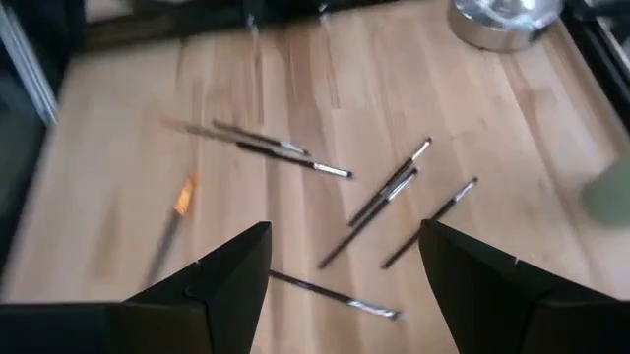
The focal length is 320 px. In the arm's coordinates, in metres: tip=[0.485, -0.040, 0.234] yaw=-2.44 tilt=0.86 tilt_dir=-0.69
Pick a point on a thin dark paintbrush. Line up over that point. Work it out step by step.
Thin dark paintbrush: at (445, 209)
Spot straight below the gripper: (380, 304)
Offset right in the image ≈ 0.074 m
Offset up in the image ≈ 0.091 m
Image right, in the arm's axes = (cos(yaw), sin(yaw)) = (cos(-2.44), sin(-2.44)) = (-0.764, -0.645)
Image up, in the arm's axes = (-sin(yaw), cos(yaw)) = (0.645, -0.764)
Move = offset right × image right + offset up × image up = 0.074 × (-0.764, -0.645) + 0.091 × (0.645, -0.764) = (0.002, -0.117) m
Target = tip + move = (0.485, -0.040) + (0.002, -0.117) = (0.487, -0.157) m
Length of the move = √(0.002² + (-0.117)²) = 0.117 m
Lined up before moving (within 0.02 m)? 0.117 ≥ 0.02, so no
